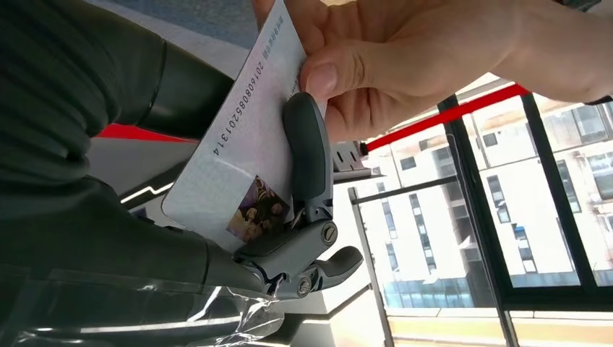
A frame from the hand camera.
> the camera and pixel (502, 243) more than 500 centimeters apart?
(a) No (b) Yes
a
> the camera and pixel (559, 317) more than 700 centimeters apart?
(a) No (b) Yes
a
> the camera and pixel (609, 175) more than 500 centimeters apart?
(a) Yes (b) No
b
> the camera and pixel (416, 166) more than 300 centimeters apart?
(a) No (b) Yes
b
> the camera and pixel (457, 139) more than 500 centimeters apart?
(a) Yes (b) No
b
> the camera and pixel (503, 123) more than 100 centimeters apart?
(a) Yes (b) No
a
